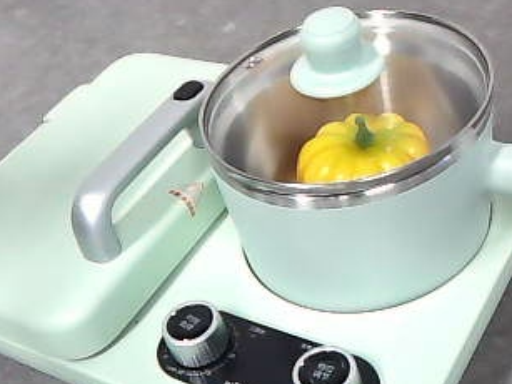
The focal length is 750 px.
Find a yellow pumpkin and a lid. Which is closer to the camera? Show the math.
Yellow pumpkin: pixel (364, 146), depth ≈ 43.3 cm
Lid: pixel (342, 65), depth ≈ 37.9 cm
Comparison: 37.9 < 43.3
Answer: lid
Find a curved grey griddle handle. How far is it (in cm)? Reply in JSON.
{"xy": [97, 192], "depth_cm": 43.0}
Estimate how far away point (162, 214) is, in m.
0.46
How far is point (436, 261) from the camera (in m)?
0.40
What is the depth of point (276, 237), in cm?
39.5
